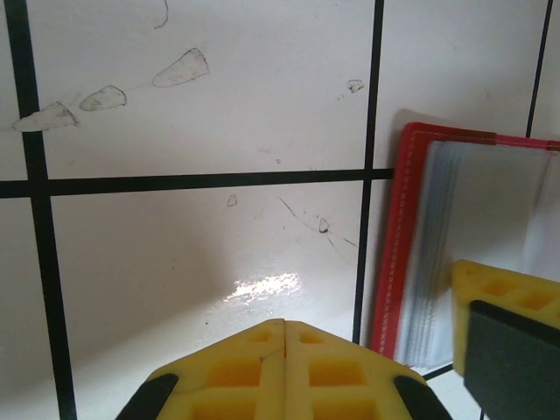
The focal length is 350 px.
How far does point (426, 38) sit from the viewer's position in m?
0.125

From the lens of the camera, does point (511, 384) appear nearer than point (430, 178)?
Yes

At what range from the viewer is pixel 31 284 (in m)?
0.083

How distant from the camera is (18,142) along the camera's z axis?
77mm

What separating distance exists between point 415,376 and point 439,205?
8.8 cm

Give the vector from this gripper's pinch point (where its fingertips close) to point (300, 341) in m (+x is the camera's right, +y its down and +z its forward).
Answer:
(0.004, -0.005, -0.016)

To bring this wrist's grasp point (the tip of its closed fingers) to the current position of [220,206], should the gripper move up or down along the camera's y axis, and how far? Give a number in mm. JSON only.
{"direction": "up", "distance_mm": 36}

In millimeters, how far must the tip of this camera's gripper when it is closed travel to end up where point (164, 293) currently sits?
36

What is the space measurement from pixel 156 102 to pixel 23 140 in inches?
1.21

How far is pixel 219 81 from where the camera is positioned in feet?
0.310

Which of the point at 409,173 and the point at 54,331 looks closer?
the point at 54,331

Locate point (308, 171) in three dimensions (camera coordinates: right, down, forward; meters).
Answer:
(0.010, -0.013, 0.113)

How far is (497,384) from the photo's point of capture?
10.1 cm

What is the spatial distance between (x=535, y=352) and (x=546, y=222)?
4.92 inches

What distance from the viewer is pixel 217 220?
0.102 m

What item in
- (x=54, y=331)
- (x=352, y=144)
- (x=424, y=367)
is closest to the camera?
(x=54, y=331)

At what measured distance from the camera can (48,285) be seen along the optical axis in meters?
0.085

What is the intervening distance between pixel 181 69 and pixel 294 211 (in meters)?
0.054

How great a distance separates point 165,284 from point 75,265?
24 millimetres

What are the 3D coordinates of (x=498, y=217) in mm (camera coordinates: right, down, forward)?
(100, 2, 156)

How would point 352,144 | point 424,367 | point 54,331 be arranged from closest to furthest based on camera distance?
point 54,331
point 352,144
point 424,367

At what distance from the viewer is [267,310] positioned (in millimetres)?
116

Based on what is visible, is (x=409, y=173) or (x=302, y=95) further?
(x=409, y=173)

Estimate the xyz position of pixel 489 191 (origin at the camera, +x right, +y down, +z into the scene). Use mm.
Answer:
(92, -9, 149)

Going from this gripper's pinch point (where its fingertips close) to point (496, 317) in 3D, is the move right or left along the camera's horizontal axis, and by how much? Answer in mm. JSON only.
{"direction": "right", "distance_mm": 59}

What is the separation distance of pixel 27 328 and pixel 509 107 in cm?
19.7

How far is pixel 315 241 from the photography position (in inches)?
4.73
